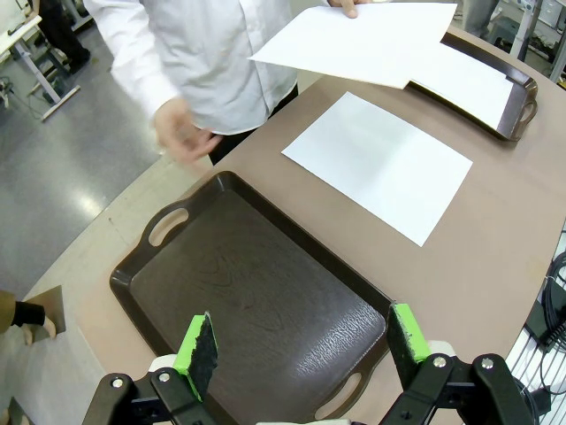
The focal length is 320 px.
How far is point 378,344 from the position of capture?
0.40 m

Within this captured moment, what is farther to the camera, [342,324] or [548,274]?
[548,274]

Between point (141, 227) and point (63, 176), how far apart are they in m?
0.84

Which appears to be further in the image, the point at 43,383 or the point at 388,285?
the point at 43,383

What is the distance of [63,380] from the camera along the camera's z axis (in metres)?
1.16

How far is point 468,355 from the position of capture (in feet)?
1.26

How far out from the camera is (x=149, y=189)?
5.263 feet

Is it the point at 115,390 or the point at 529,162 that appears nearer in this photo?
the point at 115,390

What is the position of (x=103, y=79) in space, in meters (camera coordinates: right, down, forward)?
(-1.474, -1.133, 2.201)

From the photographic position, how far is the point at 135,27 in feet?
1.42

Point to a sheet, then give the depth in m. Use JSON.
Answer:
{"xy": [378, 164], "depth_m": 0.543}

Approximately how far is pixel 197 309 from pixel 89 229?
4.649 feet

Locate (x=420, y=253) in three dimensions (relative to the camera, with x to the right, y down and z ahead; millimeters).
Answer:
(213, 57, 463)

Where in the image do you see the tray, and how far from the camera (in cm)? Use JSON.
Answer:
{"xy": [256, 293], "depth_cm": 46.0}

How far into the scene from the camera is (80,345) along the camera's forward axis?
1.23 m

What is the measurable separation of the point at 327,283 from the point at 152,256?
289mm

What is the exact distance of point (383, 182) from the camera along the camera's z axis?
52.6 cm

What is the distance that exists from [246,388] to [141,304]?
0.698 feet

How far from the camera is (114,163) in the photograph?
173.6cm
